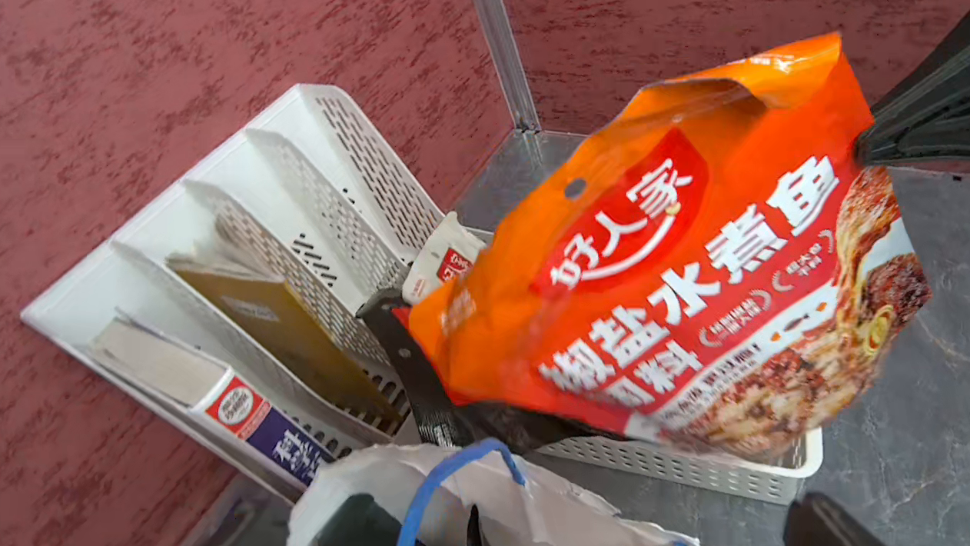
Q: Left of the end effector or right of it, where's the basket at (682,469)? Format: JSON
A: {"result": "right"}
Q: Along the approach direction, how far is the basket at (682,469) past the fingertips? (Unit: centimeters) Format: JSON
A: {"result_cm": 23.8}
